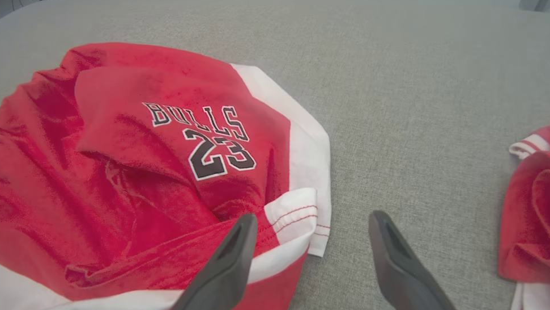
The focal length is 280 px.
**Question:** ok so the hem at (x=289, y=205) and the point at (x=26, y=122), which one is further away from the camera in this shot
**Answer:** point at (x=26, y=122)

**Question:** Work out how far the hem at (x=289, y=205) is from the point at (x=359, y=55). In cm, please. Just the number.
**Answer:** 18.1

**Question:** From the camera, how far is the point at (x=106, y=306) in cm? Just the number.
**Answer:** 13.8

